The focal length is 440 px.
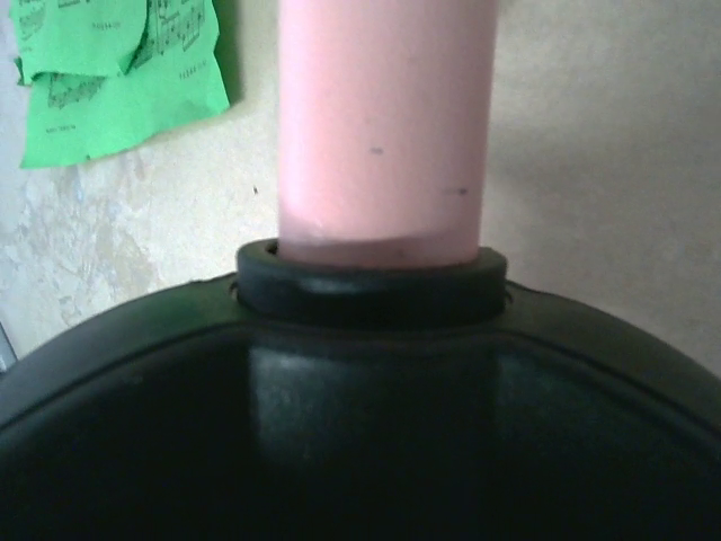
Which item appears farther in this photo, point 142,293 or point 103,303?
point 103,303

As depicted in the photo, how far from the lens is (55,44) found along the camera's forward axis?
224mm

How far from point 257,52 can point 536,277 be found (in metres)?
0.113

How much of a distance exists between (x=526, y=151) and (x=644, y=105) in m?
0.021

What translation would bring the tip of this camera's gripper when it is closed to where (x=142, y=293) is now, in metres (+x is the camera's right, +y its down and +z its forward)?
(-0.104, -0.021, 0.111)

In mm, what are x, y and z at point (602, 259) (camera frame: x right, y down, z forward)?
(45, -2, 81)

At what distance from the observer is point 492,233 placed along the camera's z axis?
0.310ft

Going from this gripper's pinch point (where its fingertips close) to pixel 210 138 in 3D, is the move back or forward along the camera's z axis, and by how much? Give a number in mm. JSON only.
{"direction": "forward", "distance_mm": 68}

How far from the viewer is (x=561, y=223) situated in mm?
85

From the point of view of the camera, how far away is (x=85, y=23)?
21.0cm

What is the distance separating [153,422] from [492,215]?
2.93 inches

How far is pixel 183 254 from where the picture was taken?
18.0 cm

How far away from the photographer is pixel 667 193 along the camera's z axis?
0.242ft

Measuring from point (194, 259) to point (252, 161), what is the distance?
0.052 meters

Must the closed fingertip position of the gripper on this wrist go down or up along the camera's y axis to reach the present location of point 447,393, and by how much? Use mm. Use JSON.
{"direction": "up", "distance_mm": 19}

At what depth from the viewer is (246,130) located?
0.487 feet

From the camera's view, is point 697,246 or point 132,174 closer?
point 697,246

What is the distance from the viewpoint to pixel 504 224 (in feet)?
0.304

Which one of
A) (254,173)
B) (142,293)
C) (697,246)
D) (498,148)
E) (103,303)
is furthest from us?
(103,303)

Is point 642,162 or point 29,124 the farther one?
point 29,124

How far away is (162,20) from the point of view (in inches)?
7.01

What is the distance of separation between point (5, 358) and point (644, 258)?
0.490 m

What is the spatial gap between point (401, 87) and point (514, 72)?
0.047m

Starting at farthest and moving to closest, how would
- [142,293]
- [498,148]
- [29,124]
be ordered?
[29,124]
[142,293]
[498,148]

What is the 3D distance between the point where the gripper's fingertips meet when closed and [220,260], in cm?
9.2

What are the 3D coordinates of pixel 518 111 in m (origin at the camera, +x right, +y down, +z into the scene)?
(0.032, -0.032, 0.089)

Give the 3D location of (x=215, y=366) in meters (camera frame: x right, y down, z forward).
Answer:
(-0.017, 0.011, 0.050)
